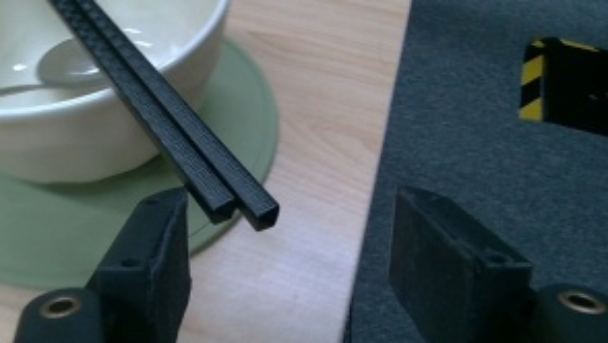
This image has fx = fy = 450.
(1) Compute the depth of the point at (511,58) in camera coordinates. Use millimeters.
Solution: The point at (511,58) sits 1320 mm from the camera.
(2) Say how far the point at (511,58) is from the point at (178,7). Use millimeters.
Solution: The point at (178,7) lies at a distance from the point at (511,58) of about 1312 mm.
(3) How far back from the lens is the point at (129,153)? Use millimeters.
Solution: The z-distance from the camera to the point at (129,153) is 144 mm.
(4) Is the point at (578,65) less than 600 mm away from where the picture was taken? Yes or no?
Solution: No
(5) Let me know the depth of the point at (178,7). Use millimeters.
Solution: The distance between the lens and the point at (178,7) is 188 mm.
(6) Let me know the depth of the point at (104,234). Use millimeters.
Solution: The image puts the point at (104,234) at a depth of 162 mm.
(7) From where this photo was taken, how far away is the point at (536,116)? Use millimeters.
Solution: The camera sees the point at (536,116) at a depth of 1191 mm.
